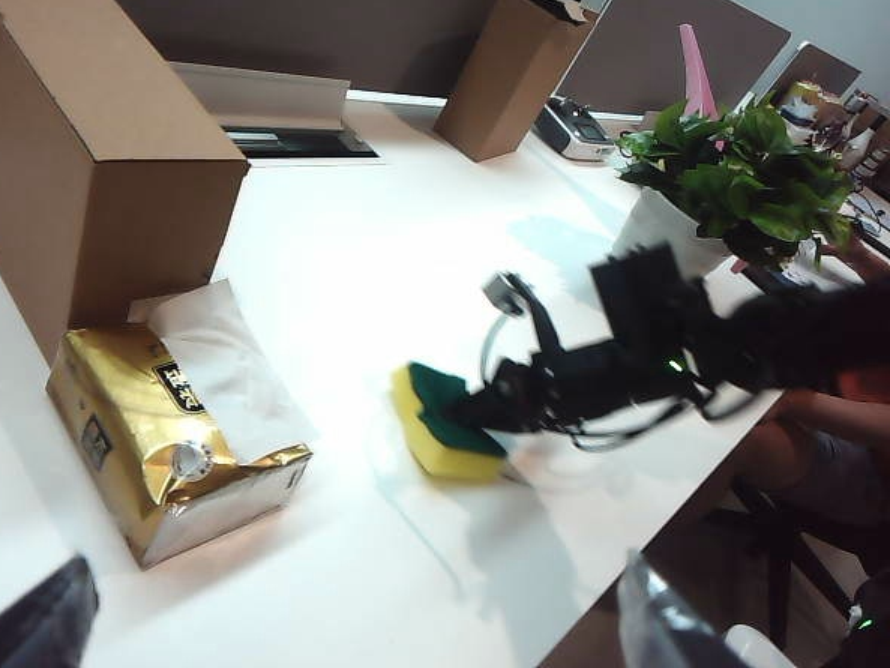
**To drag the tissue pack at (174,487) away from the sponge at (448,449), should I pull it rightward in the picture?**
No.

**Poking the tissue pack at (174,487) so it drifts toward the sponge at (448,449): right or left side, as the camera sees it?**
Left.

**Suppose the image is mirrored so that its left and right trade places. Is the box at (95,176) then on the right or left side?**
Right.

**A rope from the camera is just long enough to reach the tissue pack at (174,487). Would it reach the sponge at (448,449) too?**
No.

